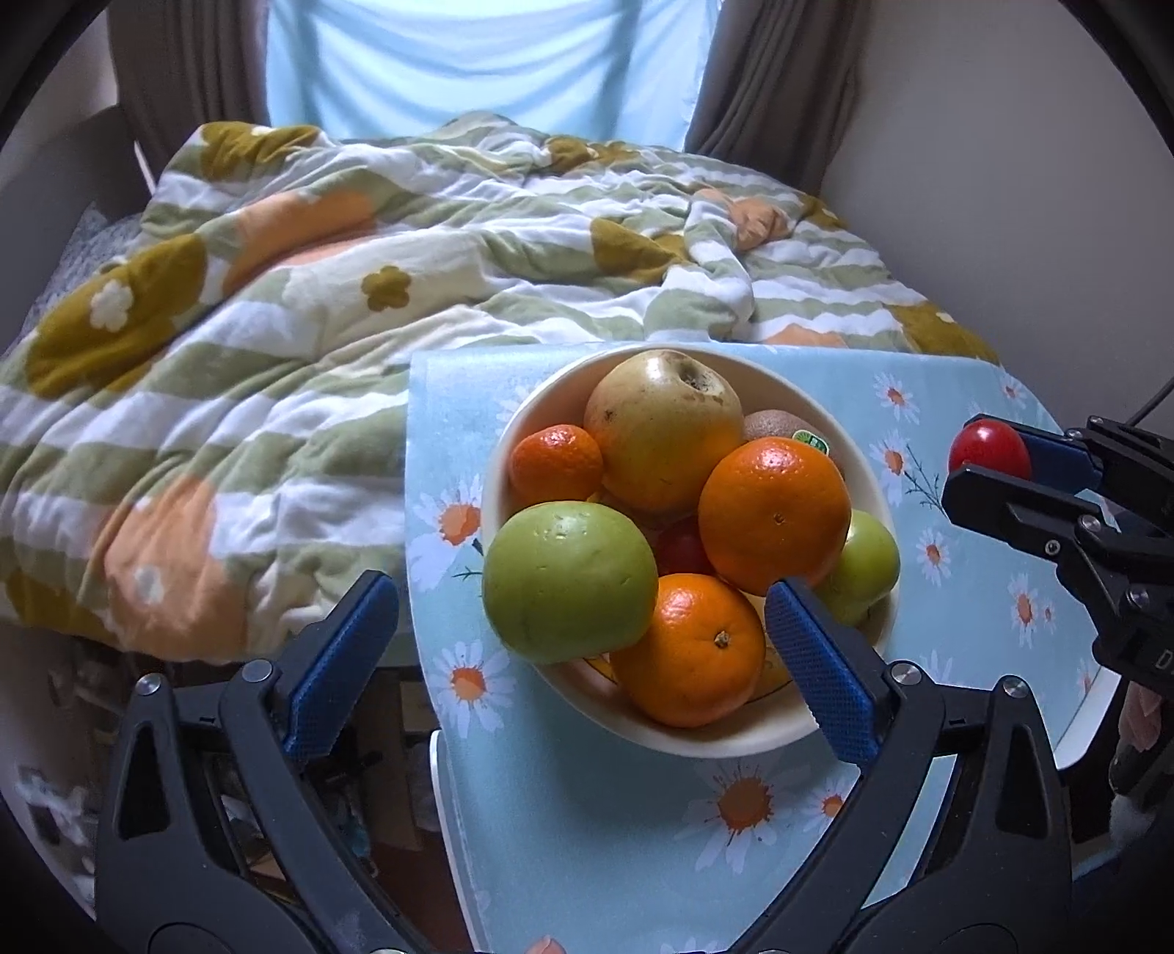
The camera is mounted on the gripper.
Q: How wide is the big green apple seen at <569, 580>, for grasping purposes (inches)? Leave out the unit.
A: 1.9
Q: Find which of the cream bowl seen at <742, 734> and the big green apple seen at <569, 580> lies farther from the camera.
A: cream bowl
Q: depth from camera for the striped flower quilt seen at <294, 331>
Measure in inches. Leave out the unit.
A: 18.2
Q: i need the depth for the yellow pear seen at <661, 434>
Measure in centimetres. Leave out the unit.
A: 16.9
